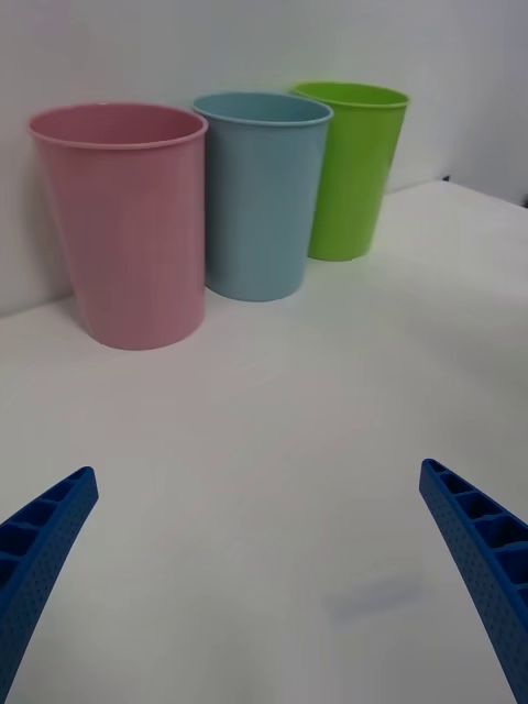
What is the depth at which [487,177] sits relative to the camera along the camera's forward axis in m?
1.109

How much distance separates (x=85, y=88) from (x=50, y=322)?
0.857ft

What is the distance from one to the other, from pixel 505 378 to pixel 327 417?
8.25 inches

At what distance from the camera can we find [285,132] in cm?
43.5

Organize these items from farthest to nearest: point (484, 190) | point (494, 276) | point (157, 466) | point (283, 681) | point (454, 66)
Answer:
1. point (484, 190)
2. point (454, 66)
3. point (494, 276)
4. point (157, 466)
5. point (283, 681)

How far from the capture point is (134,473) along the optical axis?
364 mm

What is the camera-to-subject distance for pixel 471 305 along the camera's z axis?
587 millimetres

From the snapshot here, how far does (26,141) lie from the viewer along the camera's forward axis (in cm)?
44.6

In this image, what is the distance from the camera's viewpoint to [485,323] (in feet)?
1.807

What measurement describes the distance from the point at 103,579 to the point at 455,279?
0.591 meters

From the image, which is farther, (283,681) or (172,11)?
(172,11)

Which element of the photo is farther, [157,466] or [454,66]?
[454,66]

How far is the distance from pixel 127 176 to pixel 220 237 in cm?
18.1

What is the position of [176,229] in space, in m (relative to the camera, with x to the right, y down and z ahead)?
(-0.082, -0.120, 0.414)

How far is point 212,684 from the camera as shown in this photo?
9.78 inches

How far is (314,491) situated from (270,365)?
0.538ft

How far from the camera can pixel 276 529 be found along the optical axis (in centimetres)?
32.6

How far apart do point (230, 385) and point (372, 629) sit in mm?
252

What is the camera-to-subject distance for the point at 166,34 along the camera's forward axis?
47.5 centimetres

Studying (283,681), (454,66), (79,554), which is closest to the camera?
(283,681)

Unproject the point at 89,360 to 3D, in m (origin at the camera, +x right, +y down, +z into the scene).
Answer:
(-0.189, 0.006, 0.472)

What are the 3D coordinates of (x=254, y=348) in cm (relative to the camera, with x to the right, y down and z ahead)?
(-0.9, -0.7, 50.2)

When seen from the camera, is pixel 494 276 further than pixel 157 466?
Yes
